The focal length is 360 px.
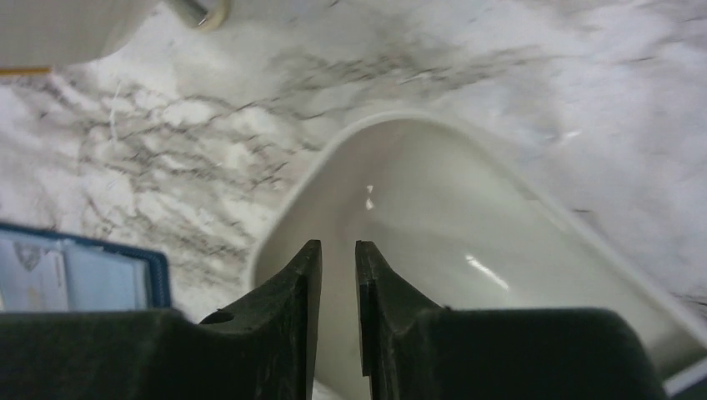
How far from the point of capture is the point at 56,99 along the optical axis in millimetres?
229

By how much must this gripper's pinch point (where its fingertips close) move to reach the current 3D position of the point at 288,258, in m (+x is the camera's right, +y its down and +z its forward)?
(-0.034, 0.016, 0.070)

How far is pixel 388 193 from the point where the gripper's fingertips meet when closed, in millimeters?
52

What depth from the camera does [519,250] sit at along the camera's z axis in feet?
0.589

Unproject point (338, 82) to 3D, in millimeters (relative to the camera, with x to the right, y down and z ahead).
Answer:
(-9, -60, 181)

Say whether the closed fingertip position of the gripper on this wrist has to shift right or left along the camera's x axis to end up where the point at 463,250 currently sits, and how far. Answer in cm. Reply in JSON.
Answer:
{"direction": "right", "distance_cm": 6.2}

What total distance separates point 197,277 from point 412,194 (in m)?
0.153

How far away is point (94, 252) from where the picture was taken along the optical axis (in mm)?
243

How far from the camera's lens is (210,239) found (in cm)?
22.6

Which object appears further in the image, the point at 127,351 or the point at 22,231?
the point at 22,231

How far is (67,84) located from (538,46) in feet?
0.881

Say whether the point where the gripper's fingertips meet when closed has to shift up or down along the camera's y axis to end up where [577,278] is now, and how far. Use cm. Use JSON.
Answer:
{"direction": "down", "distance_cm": 1.9}

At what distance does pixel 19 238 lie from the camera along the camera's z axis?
257mm

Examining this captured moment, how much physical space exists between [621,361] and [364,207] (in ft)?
0.542

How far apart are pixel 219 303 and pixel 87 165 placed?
126 millimetres

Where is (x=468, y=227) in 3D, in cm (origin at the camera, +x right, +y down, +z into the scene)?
(5.7, 1.3, 18.3)

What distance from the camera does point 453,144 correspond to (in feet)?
0.572

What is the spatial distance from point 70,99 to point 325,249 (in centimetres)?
18.8

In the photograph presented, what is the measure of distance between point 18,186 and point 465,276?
31.3 cm

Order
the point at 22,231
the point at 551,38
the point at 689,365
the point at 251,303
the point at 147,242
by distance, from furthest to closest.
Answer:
the point at 22,231 → the point at 147,242 → the point at 689,365 → the point at 551,38 → the point at 251,303

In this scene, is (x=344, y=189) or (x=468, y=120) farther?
(x=344, y=189)

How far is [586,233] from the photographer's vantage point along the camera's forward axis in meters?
0.170

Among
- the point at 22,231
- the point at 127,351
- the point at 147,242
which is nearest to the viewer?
the point at 127,351

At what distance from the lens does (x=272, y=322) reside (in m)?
0.066

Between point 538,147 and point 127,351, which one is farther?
point 538,147

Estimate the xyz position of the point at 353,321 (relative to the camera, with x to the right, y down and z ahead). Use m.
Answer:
(-0.002, 0.071, 0.216)

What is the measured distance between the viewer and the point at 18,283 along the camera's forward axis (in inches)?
10.58
